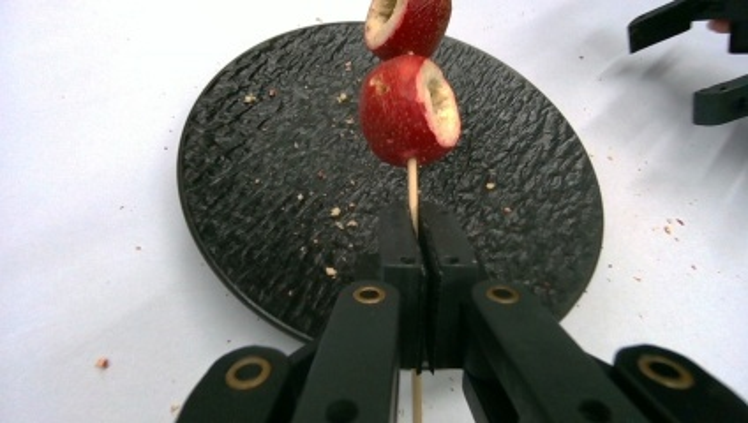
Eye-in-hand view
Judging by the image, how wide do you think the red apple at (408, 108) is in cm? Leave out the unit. 3.0
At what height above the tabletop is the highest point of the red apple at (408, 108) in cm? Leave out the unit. 9.4
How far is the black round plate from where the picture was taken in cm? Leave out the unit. 18.0
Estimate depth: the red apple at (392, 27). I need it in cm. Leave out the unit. 12.2
